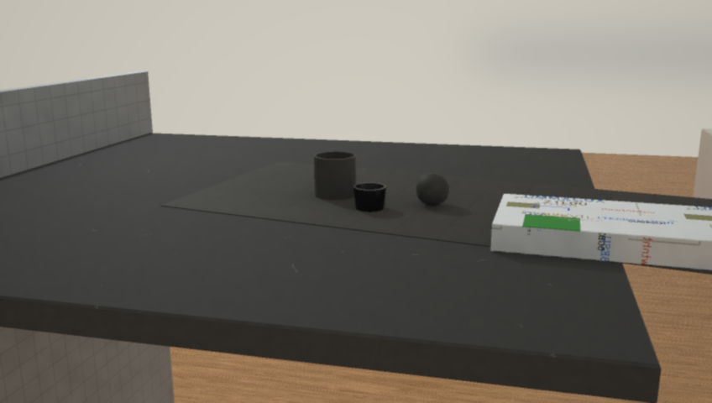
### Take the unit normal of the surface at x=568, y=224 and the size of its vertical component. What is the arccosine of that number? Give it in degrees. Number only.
0

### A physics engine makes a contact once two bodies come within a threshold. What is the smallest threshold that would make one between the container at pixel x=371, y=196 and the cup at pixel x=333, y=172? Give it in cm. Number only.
3.2

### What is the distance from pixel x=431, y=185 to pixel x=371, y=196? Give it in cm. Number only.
7.3

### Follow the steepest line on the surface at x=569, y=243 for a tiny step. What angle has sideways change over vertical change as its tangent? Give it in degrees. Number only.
0

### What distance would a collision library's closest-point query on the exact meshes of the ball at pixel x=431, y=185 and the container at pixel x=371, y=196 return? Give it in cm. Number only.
3.8

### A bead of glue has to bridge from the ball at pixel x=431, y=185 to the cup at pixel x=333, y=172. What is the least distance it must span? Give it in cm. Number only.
8.3

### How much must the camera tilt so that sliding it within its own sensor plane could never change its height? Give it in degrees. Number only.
75

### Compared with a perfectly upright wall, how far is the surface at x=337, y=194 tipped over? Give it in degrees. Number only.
0

